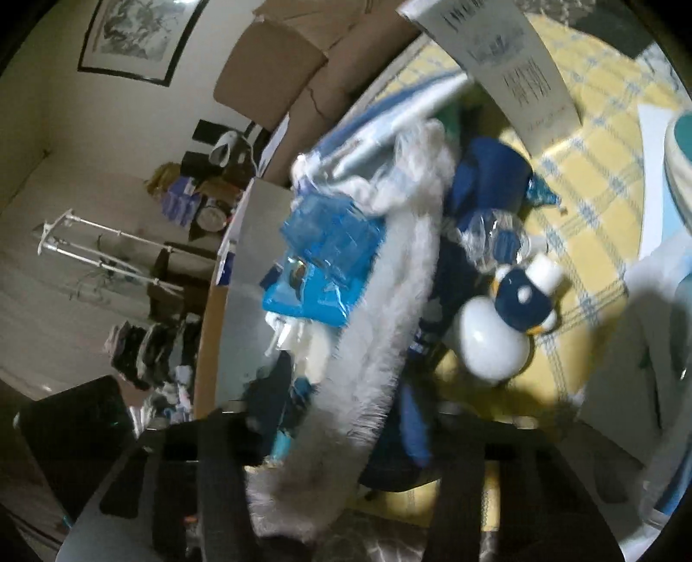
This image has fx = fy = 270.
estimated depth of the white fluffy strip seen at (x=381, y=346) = 10.0 cm
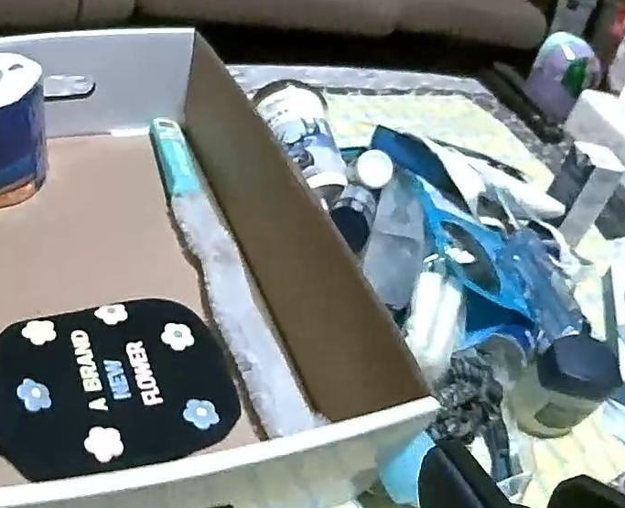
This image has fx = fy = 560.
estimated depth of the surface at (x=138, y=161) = 49.8 cm
